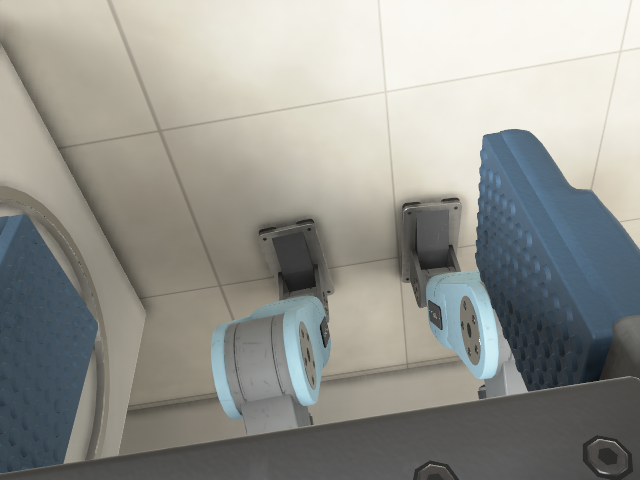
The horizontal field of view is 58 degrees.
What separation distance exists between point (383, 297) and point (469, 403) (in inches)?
53.40

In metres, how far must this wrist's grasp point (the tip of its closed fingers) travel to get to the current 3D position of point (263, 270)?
1.194

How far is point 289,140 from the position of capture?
1093mm

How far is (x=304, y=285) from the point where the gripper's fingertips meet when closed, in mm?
1162

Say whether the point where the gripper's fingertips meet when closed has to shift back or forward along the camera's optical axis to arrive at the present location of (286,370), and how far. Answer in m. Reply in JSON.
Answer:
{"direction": "forward", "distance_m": 0.595}

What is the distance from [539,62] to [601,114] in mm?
187

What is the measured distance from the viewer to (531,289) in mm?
101

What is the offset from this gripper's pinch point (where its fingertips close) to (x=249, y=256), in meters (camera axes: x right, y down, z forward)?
(-0.146, 0.037, 1.154)

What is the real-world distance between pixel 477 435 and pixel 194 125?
41.34 inches

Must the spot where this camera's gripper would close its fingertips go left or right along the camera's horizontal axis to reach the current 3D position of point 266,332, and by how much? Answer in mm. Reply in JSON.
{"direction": "left", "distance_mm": 58}

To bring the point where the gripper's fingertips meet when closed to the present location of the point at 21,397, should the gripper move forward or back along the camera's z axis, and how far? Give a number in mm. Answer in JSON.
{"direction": "back", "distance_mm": 23}

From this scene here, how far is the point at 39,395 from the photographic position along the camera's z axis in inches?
4.47

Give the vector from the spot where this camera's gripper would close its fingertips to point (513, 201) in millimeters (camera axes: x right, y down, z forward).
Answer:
(46, -7, -28)

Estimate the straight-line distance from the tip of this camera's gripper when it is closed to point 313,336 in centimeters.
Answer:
76.0

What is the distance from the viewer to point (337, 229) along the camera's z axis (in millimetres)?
1251

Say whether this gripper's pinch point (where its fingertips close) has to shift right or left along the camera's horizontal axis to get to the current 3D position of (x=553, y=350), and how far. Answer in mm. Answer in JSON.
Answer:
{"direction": "right", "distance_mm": 50}

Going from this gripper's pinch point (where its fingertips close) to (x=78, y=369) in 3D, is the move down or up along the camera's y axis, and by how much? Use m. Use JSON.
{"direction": "down", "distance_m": 0.030}

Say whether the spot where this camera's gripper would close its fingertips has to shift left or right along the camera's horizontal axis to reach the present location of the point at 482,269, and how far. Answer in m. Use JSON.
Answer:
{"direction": "right", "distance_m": 0.050}

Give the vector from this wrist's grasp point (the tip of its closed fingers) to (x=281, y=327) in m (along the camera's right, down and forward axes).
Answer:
(-0.039, 0.114, 0.619)

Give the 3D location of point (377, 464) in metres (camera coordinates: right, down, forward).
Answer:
(0.006, 0.024, 0.062)
